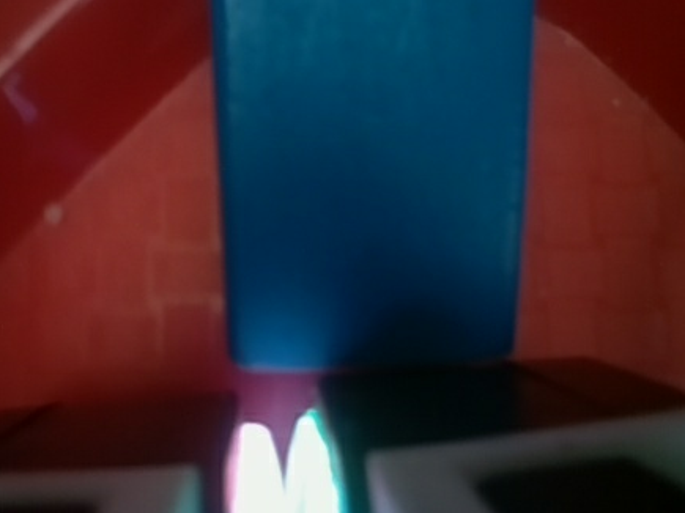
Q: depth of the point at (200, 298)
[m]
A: 0.064
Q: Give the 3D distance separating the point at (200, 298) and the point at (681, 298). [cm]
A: 6.3
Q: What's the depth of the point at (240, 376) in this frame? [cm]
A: 6.4
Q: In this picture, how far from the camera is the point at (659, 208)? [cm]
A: 7.0
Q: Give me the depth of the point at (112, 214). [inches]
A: 2.5
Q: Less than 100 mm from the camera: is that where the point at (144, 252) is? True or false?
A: true
